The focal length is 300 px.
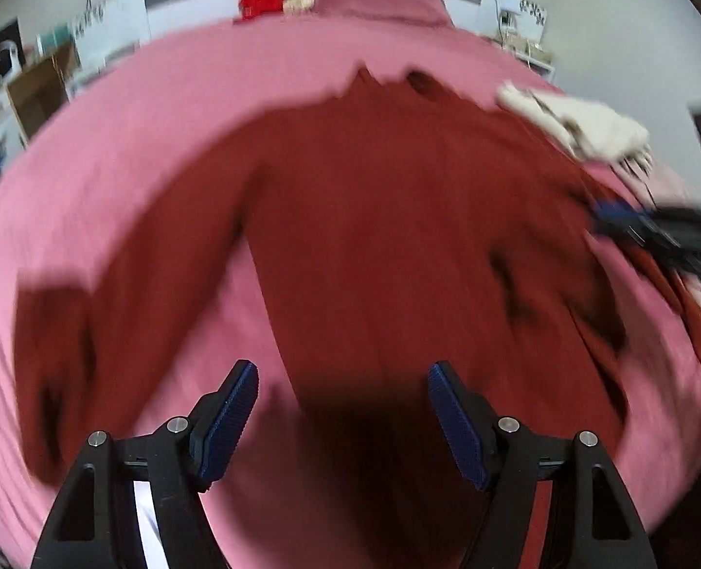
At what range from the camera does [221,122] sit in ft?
0.948

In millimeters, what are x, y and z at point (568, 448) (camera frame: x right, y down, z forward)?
(61, 45, 58)

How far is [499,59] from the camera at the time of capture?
0.650 metres

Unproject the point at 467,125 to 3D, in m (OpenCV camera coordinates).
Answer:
(0.130, -0.176, 0.283)

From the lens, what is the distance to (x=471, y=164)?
0.241m

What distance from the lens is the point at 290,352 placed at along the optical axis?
0.548 ft

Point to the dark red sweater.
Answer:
(391,229)

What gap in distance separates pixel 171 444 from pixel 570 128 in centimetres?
58.2

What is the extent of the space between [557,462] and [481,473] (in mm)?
22

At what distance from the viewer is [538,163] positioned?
0.864 feet

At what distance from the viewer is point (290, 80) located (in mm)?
365

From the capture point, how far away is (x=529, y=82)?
0.564 metres

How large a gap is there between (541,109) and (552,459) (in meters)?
0.535

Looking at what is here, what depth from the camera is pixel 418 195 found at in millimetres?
222

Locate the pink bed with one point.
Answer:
(158, 117)

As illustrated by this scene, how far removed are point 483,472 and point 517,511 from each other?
18 mm
